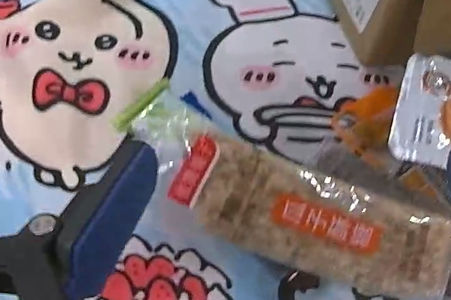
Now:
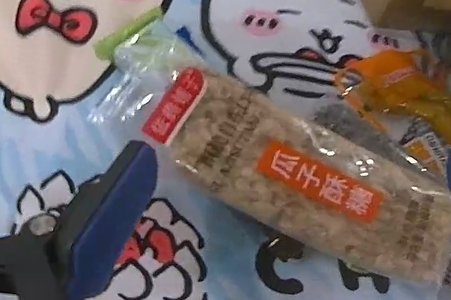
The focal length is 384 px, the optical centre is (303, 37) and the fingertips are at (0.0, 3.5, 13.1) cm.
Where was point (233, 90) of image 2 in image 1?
[242, 152]
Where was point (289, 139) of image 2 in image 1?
[296, 189]
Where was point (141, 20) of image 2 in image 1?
[151, 93]
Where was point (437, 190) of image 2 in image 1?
[432, 217]
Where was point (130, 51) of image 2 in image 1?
[145, 123]
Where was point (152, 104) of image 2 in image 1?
[173, 171]
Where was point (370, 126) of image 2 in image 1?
[367, 164]
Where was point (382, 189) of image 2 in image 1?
[381, 223]
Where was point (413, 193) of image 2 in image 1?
[410, 224]
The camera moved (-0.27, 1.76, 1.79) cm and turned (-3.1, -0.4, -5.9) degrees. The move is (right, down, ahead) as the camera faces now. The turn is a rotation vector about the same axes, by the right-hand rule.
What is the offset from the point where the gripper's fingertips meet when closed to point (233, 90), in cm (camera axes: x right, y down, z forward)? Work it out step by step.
Match in image 1: (242, 152)
Lens distortion: too large to triangulate
Depth ~ 14.1 cm
Right of the camera = (x - centre x) * depth / focal length = (233 - 303) * 14.1 / 384 = -2.6 cm
Down from the camera = (y - centre y) * depth / focal length = (90 - 37) * 14.1 / 384 = 1.9 cm
Offset = (right, down, depth) - fingertips = (-2.6, 1.9, 14.1) - (0.0, 3.5, 13.1) = (-2.6, -1.6, 1.0) cm
Would the fingertips close on that exact spot? maybe
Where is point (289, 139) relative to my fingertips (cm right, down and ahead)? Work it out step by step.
Match in image 1: (296, 189)
Lens distortion: too large to triangulate
Depth ~ 13.5 cm
Right of the camera = (x - centre x) * depth / focal length = (289 - 303) * 13.5 / 384 = -0.5 cm
Down from the camera = (y - centre y) * depth / focal length = (139 - 37) * 13.5 / 384 = 3.6 cm
Offset = (right, down, depth) - fingertips = (-0.5, 3.6, 13.5) - (0.0, 3.5, 13.1) = (-0.5, 0.1, 0.4) cm
Would the fingertips close on that exact spot? yes
